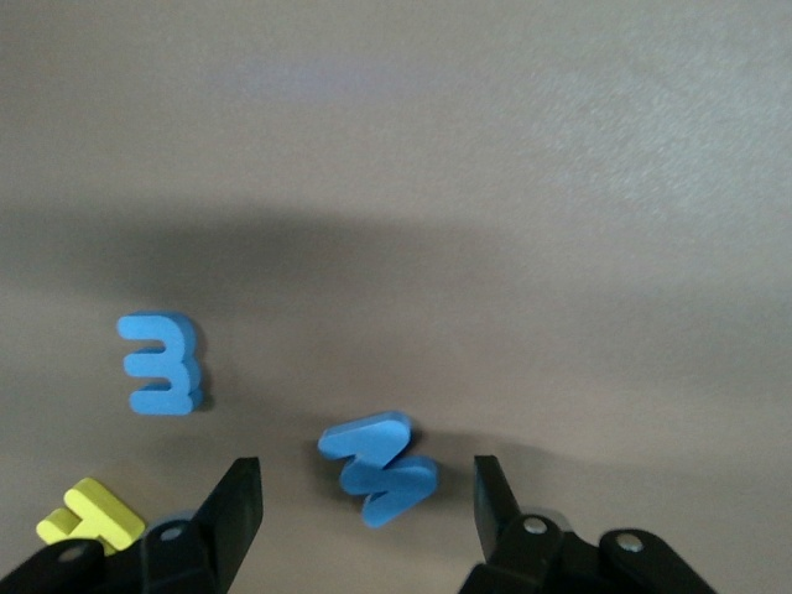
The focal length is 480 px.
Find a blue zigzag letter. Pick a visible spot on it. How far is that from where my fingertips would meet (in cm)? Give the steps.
Where the fingertips would meet: at (367, 473), depth: about 16.4 cm
Blue zigzag letter: at (397, 483), depth: about 16.3 cm
Ahead = object depth - fingertip depth = 16.3 - 16.4 = -0.1 cm
Right of the fingertips: about 1.0 cm
Down from the fingertips: about 0.3 cm
Straight-line distance = sqrt(ahead^2 + right^2 + down^2) = sqrt((-0.1)^2 + 1.0^2 + 0.3^2) = 1.0 cm
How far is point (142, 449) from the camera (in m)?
0.181
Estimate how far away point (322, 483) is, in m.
0.175
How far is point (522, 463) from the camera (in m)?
0.164
